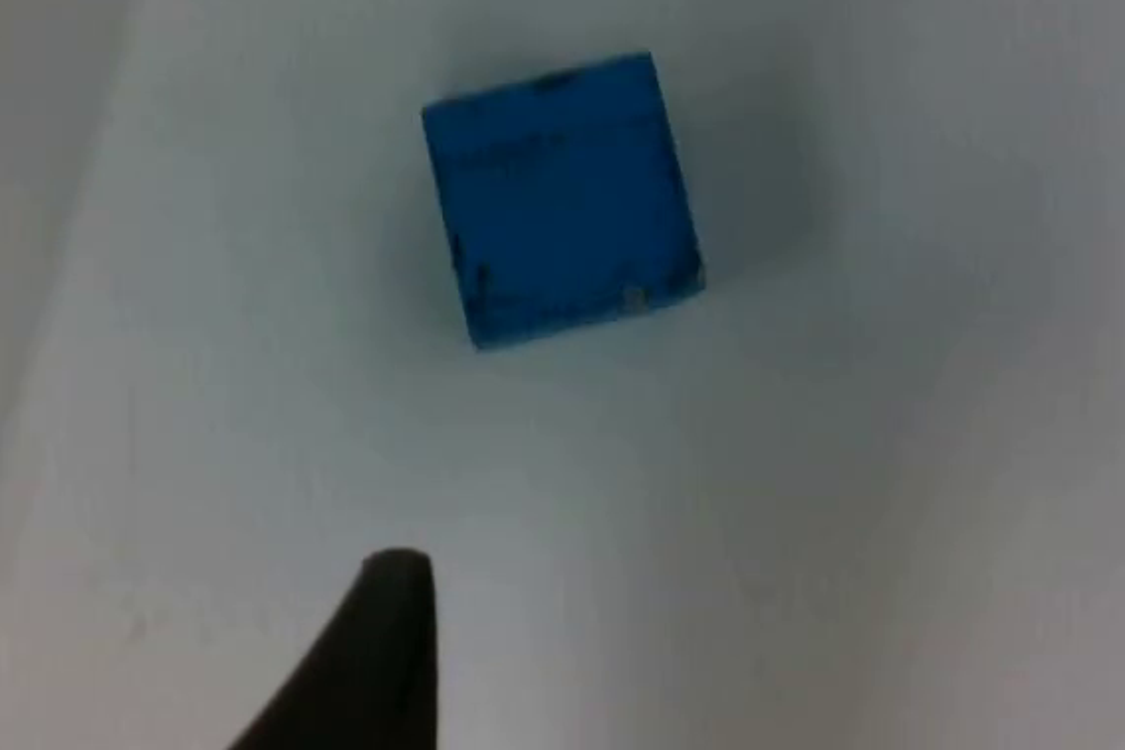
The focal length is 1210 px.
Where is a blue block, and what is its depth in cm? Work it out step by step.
Location: (562, 219)
Endpoints: (533, 79), (592, 322)
Apparent size = √((592 − 533)² + (322 − 79)²) = 250 px
Actual size ≈ 5.3 cm
Depth = focal length × actual size ÷ apparent size = 1210 × 5.3 ÷ 250 = 25.7 cm
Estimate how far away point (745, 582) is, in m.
0.289
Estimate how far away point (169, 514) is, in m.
0.294
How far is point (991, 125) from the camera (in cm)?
30.3
